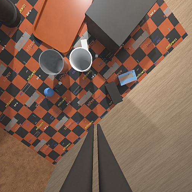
Q: Does the gap between the lens and the bolt near 103,57 exceed 900 millimeters? Yes or no?
A: No
Q: Which is the more faraway one, the ball near 49,91 or pixel 185,72?
A: pixel 185,72
Q: Along the viewing direction, how far away is the box near 126,77? [millimeters] Just the number.
A: 367
Q: So how far away from us is the cup near 80,59 in this picture? [millimeters] Just the number.
A: 351
Q: Which lies at the greater depth: pixel 148,153 or pixel 132,13?
A: pixel 148,153
Q: distance from camera to the plug near 58,84? [millimeters] Just the number.
A: 385
